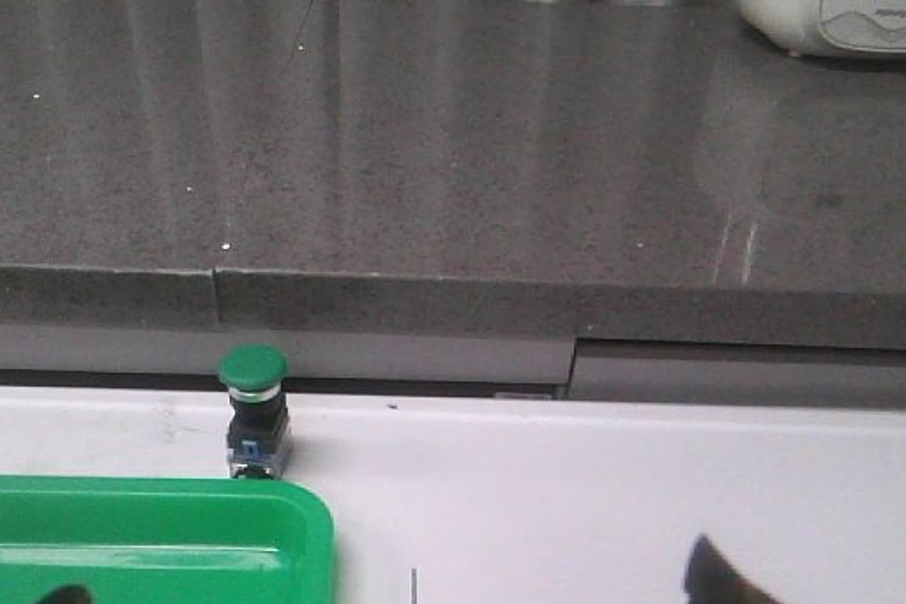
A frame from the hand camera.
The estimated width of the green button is 4 cm.
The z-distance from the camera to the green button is 48 cm.
